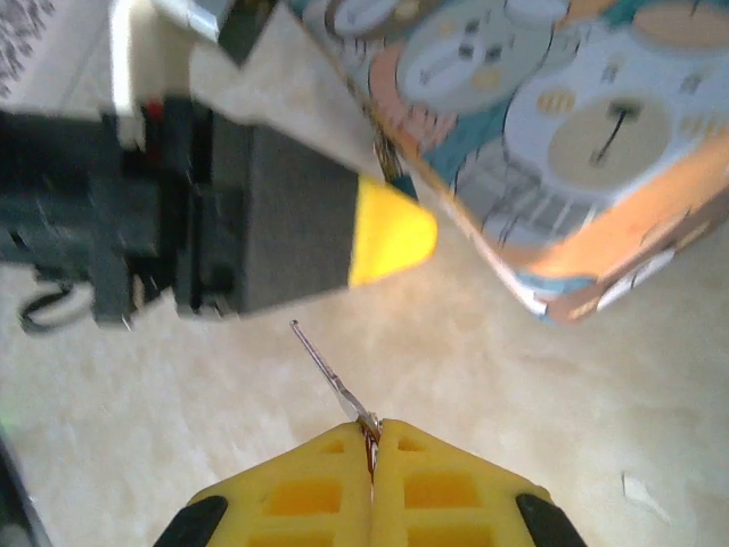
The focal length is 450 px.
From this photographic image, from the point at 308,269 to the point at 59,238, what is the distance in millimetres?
79

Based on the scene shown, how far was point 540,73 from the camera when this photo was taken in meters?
0.120

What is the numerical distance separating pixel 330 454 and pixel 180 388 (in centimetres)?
22.4

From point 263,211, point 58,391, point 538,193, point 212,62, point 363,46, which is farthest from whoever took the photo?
point 212,62

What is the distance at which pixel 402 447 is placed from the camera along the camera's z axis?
8.0 centimetres

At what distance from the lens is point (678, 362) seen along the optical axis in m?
0.146

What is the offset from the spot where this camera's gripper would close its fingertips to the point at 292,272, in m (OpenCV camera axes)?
(-0.023, -0.037, 0.042)

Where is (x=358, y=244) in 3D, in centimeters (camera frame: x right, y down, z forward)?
(-0.2, -1.0, 13.7)

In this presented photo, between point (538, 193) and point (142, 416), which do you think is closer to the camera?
point (538, 193)

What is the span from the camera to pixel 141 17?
0.130 metres

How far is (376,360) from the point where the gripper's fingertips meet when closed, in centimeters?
11.3

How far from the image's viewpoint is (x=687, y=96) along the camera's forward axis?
0.325 ft

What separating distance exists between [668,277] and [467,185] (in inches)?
3.51

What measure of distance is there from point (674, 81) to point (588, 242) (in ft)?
0.137

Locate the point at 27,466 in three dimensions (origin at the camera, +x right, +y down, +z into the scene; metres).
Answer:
(-0.256, 0.143, 0.337)

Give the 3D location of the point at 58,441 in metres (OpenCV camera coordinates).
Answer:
(-0.225, 0.120, 0.326)

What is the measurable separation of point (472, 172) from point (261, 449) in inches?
6.91

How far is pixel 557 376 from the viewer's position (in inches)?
6.44

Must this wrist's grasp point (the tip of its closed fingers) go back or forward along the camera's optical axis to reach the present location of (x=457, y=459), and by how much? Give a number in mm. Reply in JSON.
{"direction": "back", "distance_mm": 19}

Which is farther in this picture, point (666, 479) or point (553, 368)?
point (553, 368)

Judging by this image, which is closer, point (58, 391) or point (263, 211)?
point (263, 211)

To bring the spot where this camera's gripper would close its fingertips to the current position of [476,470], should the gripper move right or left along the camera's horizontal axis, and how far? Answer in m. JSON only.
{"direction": "right", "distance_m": 0.017}

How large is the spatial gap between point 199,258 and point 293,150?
0.044 m

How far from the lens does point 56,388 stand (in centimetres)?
35.1

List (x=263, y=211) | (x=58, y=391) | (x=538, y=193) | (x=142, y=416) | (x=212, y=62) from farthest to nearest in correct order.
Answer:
(x=212, y=62) → (x=58, y=391) → (x=142, y=416) → (x=263, y=211) → (x=538, y=193)

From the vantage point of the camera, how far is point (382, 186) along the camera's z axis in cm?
13.8

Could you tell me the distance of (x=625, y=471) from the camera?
145 mm
